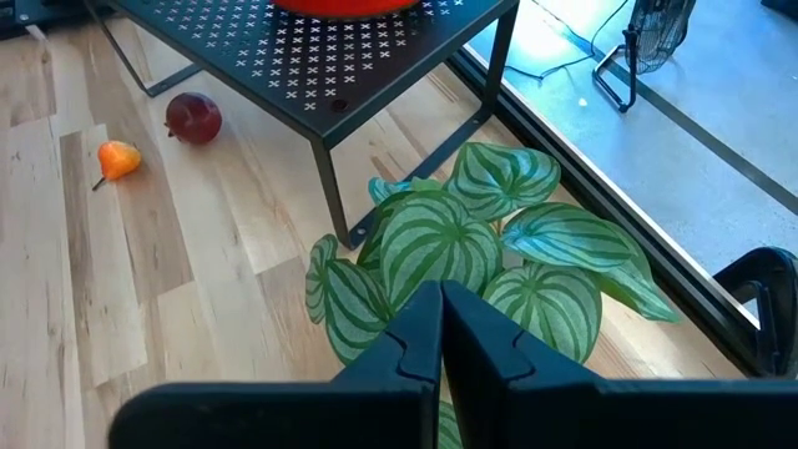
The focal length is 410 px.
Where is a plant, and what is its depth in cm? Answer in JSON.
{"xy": [442, 237], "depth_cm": 18.6}
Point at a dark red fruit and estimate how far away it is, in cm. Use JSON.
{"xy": [192, 124], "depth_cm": 38.0}
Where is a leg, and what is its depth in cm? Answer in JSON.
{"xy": [322, 156], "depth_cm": 23.7}
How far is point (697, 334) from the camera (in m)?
0.294
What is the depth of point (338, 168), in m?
0.387
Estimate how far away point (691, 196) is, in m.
1.420
